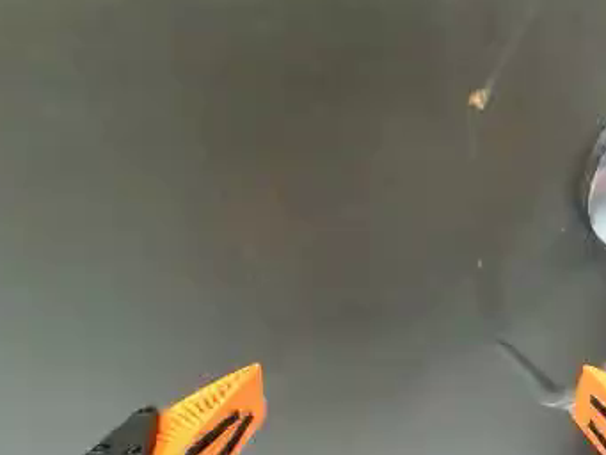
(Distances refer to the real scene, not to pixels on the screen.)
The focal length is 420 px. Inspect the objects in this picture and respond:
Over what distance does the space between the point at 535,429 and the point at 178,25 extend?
31.7cm

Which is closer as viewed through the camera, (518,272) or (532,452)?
(518,272)

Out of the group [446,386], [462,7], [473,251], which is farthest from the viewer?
[446,386]

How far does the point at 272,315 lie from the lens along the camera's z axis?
20.9cm

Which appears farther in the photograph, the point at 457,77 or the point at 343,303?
the point at 343,303

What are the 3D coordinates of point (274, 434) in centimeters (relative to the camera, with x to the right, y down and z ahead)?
(-1.8, 13.2, 26.9)

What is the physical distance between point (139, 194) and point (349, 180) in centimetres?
7.6

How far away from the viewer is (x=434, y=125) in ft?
0.494

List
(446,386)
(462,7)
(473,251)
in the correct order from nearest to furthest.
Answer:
(462,7) < (473,251) < (446,386)

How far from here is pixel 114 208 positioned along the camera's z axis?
0.179 meters

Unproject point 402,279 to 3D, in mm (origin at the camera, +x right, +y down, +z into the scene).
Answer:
(46, 24, 192)

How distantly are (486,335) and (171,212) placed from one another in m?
0.163

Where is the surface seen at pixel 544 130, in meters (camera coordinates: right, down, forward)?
(0.090, -0.037, 0.147)

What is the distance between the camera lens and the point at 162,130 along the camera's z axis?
161 mm

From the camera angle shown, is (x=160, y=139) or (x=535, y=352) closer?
(x=160, y=139)

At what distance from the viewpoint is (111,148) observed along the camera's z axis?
0.166 meters

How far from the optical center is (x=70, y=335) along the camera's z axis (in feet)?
0.722

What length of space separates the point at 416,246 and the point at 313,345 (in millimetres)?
80

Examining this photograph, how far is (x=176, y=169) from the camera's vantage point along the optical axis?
6.64 inches

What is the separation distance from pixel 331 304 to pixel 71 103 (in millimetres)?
120

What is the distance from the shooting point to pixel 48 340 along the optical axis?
0.223 m

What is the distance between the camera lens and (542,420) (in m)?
0.263

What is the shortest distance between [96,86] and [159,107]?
1.7cm
